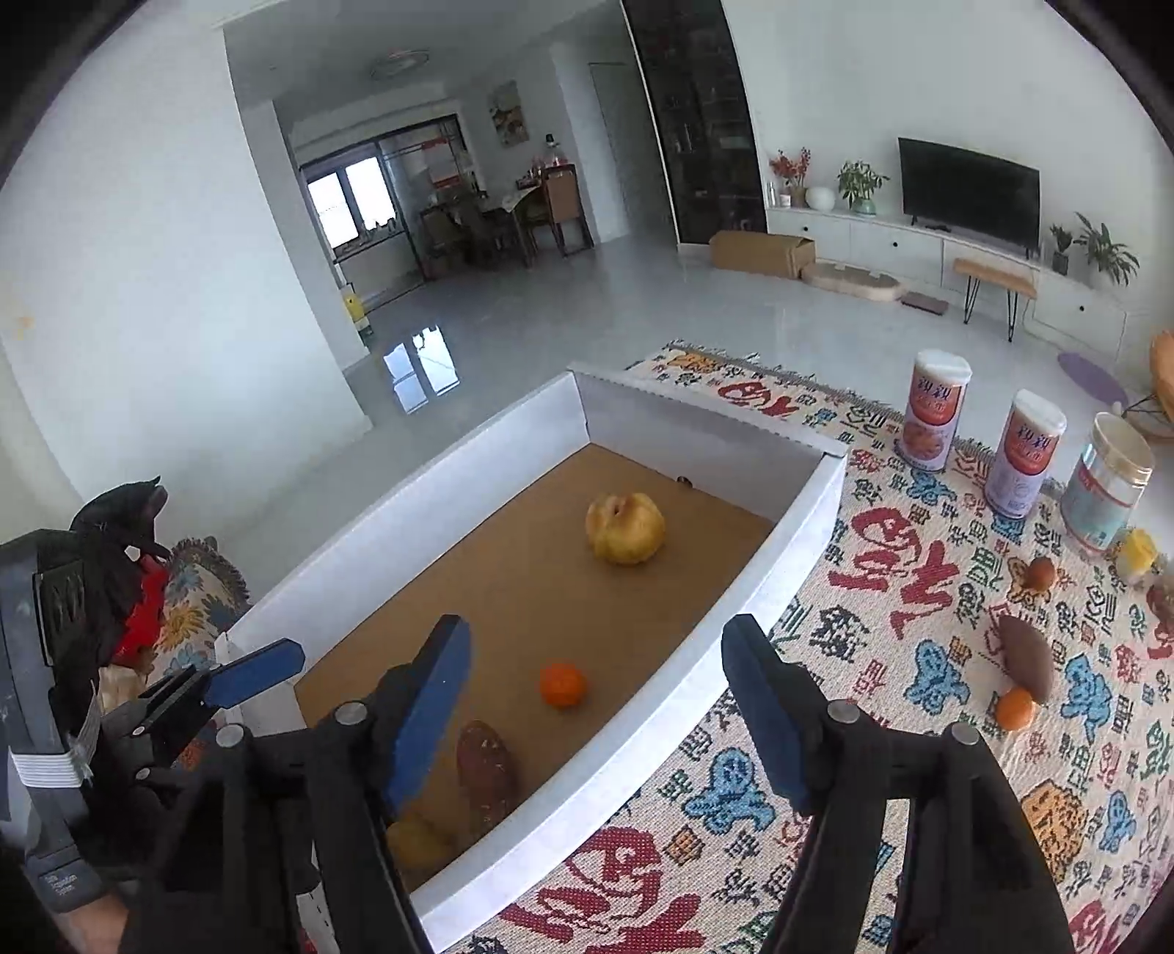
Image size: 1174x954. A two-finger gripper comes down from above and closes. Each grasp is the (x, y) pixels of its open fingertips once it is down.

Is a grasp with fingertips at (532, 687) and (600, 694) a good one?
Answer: Yes

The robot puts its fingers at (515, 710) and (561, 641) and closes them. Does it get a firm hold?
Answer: No

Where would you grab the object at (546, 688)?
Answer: [[533, 710], [595, 669]]

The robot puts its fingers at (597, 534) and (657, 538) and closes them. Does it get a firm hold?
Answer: No

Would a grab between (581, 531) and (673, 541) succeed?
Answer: Yes

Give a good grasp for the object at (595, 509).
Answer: [[581, 536], [674, 536]]

